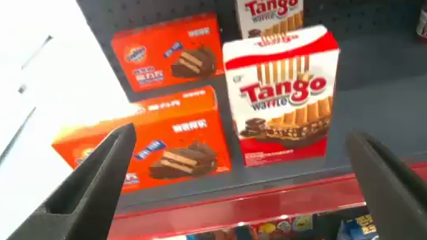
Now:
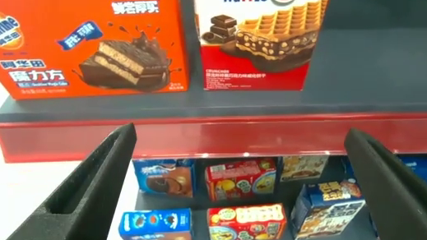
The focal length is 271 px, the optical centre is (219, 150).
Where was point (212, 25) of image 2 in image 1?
[247, 125]
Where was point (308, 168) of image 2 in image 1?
hidden
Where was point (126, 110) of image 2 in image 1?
[187, 195]
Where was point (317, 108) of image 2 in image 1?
[341, 170]
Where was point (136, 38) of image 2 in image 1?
[190, 144]
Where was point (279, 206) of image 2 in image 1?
out of view
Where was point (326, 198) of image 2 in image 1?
[365, 231]
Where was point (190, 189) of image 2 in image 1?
[234, 236]
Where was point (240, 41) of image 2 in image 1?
[270, 132]
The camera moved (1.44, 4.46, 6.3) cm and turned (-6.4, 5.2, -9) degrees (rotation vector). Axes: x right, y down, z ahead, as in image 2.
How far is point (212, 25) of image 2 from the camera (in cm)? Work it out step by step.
Match in image 1: (247, 125)
Lens distortion: small
With the camera's turn undone = (247, 125) rotated by (6.4, -5.2, 9) degrees = (229, 97)
Shift in y = 97 - 25 = 72 px
Pixels from centre = 97 - 150 = -53 px
Depth = (focal length * move down - pixels from centre * move ahead) / shift = (271 * 4.46 - (-53) * 6.3) / 72 = (1208.66 - (-333.9)) / 72 = 1542.56 / 72 = 21.4 cm
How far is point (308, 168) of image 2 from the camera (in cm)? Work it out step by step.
Match in image 1: hidden, so can't triangulate
Depth: about 60.1 cm
